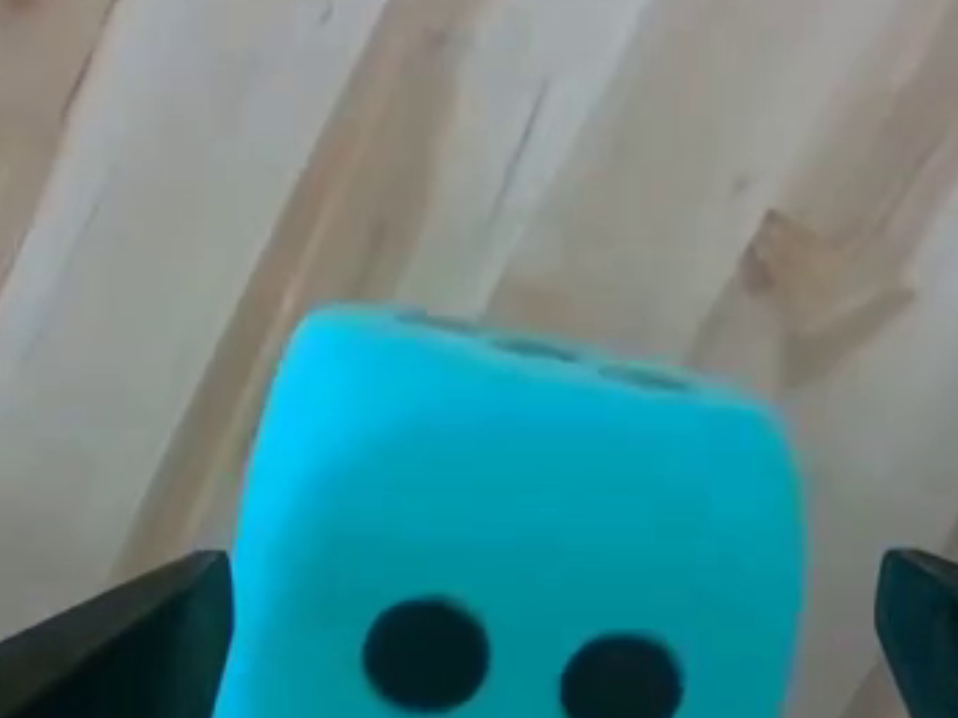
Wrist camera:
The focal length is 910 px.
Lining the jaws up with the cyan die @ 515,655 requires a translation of 6 mm left and 8 mm down.
